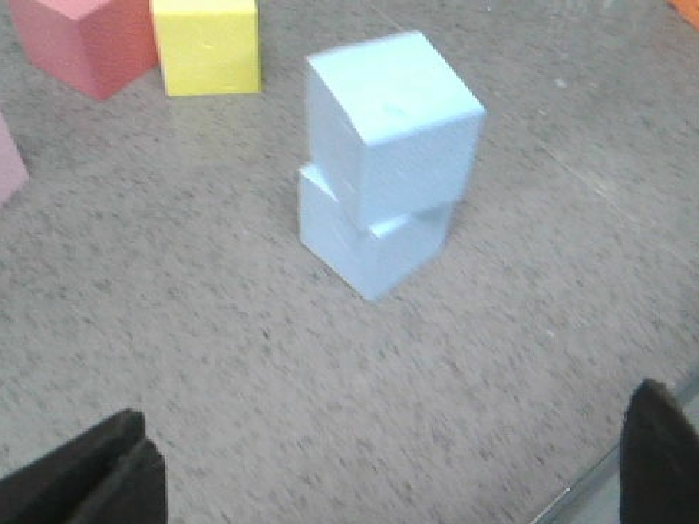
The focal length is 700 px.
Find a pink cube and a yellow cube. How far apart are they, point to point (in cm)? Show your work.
Pink cube: at (96, 43), depth ~ 42.8 cm
Yellow cube: at (207, 42), depth ~ 43.7 cm
Difference across the image ~ 6.4 cm
Depth difference = 43.7 - 42.8 = 0.9 cm
Straight-line distance = sqrt(difference across the image**2 + depth difference**2) = sqrt(6.4**2 + 0.9**2) = 6.5 cm
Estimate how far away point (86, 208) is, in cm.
40.6
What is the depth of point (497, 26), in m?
0.556
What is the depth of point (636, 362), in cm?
38.9
